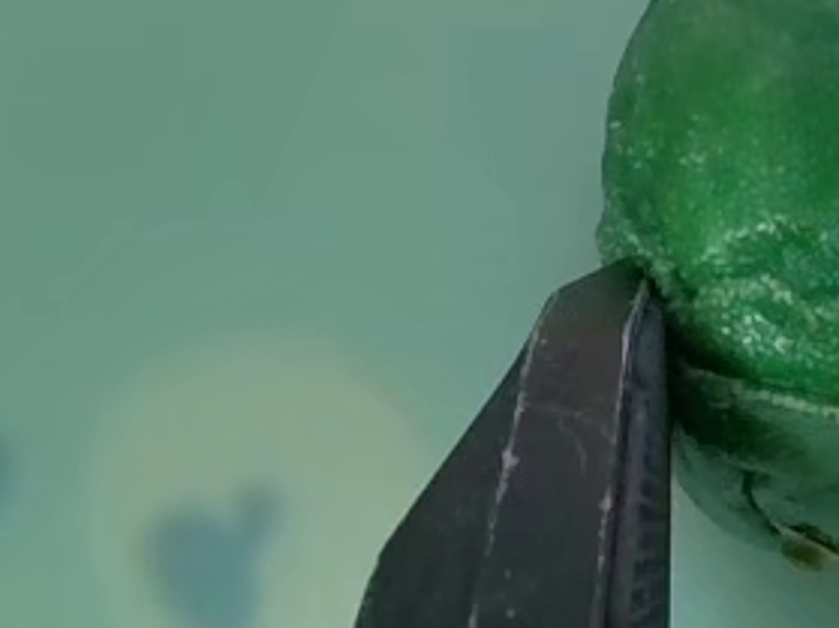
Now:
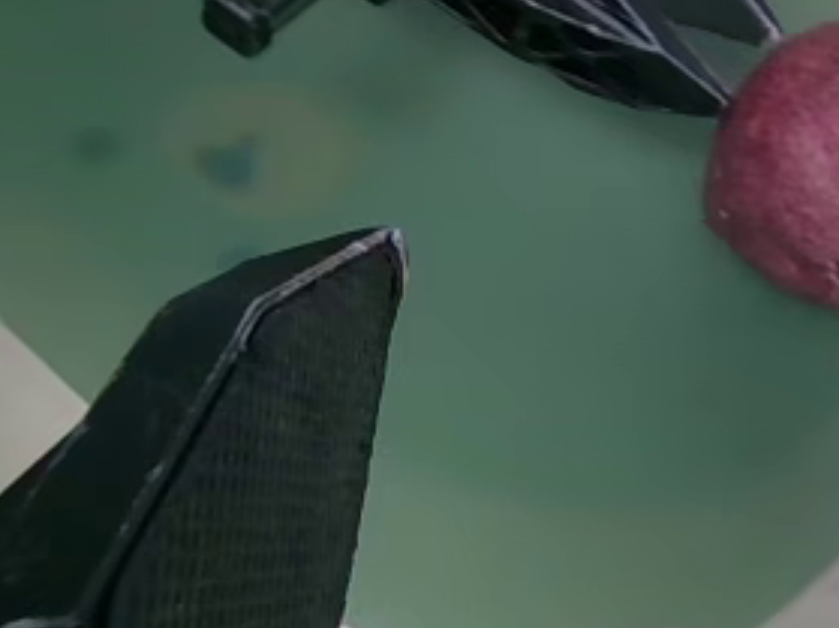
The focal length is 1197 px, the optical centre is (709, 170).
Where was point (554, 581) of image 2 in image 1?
out of view
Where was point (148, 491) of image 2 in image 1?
on the gripper
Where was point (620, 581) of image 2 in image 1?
out of view
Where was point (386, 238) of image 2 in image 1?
on the gripper
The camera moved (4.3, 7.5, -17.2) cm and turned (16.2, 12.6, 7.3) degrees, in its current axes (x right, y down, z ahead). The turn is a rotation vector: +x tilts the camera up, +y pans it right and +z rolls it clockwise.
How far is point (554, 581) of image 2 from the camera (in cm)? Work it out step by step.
Same point in image 1: out of view, so can't triangulate
Depth: about 22.0 cm
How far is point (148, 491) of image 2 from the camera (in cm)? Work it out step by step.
Same point in image 1: it moves with the camera, so can't triangulate
Depth: about 6.1 cm
